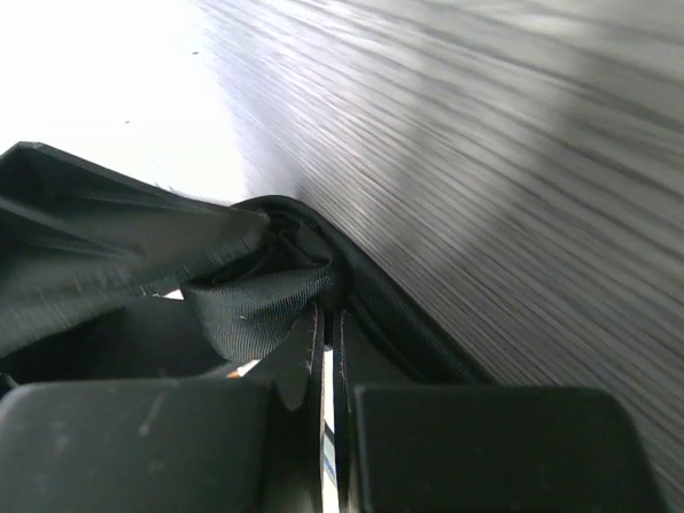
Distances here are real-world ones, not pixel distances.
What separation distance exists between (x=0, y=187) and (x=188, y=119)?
15.7 centimetres

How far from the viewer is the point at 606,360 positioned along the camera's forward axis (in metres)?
0.067

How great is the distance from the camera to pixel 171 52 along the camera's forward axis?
0.226 m

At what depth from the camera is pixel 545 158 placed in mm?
61

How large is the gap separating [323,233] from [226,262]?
0.031 m

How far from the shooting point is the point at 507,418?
0.033 metres

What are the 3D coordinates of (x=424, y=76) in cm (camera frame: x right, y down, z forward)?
(1.4, -3.0, 7.4)

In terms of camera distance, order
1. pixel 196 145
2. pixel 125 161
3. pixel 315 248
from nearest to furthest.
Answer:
pixel 315 248, pixel 196 145, pixel 125 161

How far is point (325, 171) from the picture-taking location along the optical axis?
12.6 cm

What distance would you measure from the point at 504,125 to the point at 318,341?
0.065 meters

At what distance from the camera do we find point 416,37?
0.236 ft

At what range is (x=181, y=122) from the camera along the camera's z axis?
289 mm

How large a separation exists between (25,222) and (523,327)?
0.124m

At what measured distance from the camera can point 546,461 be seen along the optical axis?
0.031 m

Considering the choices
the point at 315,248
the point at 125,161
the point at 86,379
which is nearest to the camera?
the point at 315,248

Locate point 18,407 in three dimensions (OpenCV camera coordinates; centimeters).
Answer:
(-2.4, 1.1, 3.3)

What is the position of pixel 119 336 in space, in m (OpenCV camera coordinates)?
(-0.086, 0.031, 0.172)

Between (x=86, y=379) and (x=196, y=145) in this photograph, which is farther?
(x=196, y=145)

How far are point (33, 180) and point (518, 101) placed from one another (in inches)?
5.43

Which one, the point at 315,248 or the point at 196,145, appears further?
the point at 196,145

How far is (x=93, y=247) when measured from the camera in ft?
0.381

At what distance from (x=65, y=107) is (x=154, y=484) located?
30.75 inches

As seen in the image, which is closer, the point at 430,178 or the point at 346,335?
the point at 430,178
